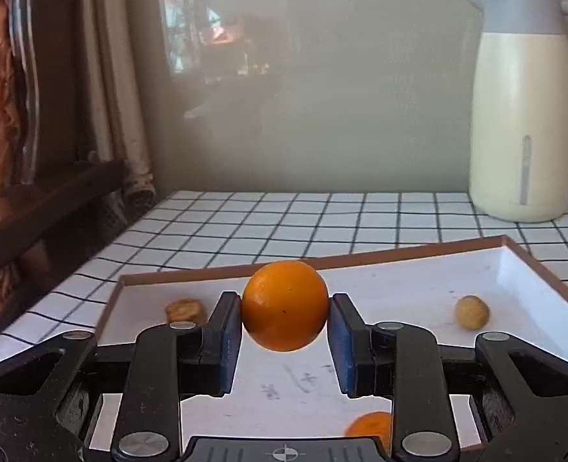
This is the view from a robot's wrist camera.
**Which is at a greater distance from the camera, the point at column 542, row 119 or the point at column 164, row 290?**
The point at column 542, row 119.

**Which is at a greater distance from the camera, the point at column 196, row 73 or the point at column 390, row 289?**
The point at column 196, row 73.

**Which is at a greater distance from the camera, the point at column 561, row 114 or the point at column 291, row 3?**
The point at column 291, row 3.

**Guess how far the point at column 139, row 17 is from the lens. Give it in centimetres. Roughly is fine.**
70 cm.

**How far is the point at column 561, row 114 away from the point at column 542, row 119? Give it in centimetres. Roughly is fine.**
3 cm.

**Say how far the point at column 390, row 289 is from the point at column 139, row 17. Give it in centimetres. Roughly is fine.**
58 cm.

